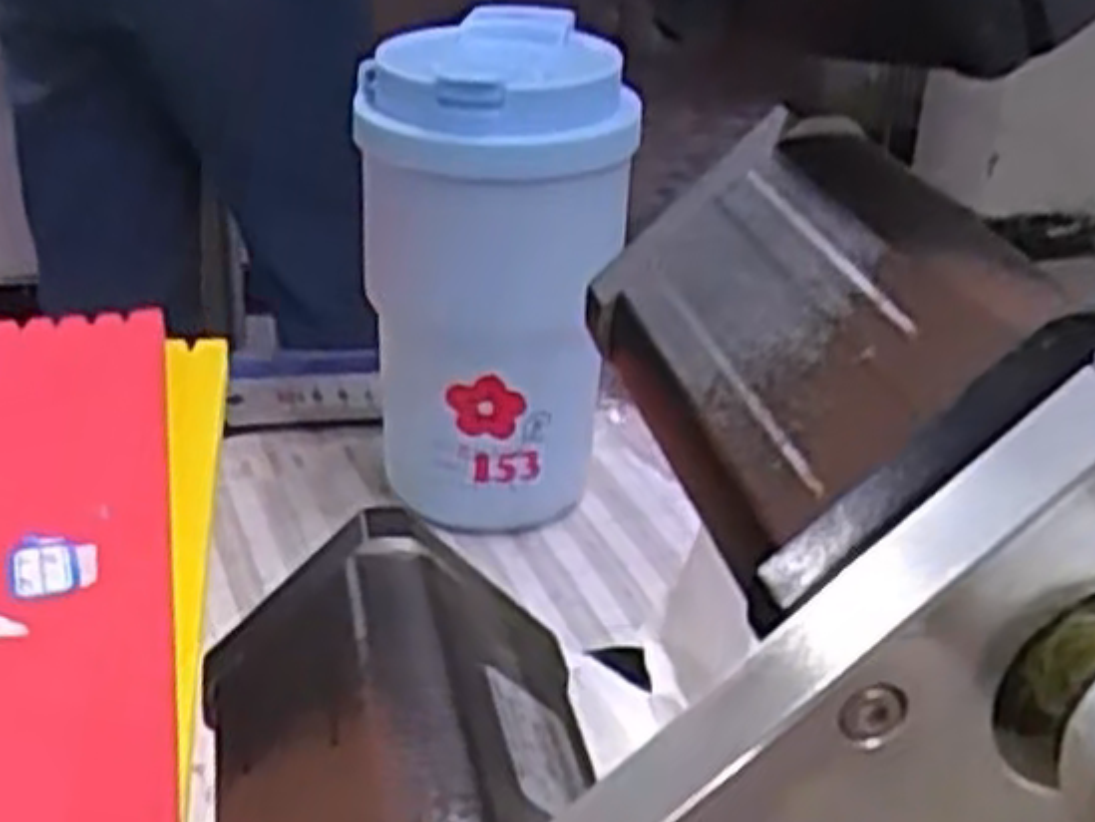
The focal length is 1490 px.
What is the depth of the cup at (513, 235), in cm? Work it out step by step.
Edges: (497, 5), (497, 531)
Physical size: about 17.2 cm
Apparent size = 531 - 5 = 526 px
Depth = focal length * physical size / apparent size = 1490 * 17.2 / 526 = 48.7 cm
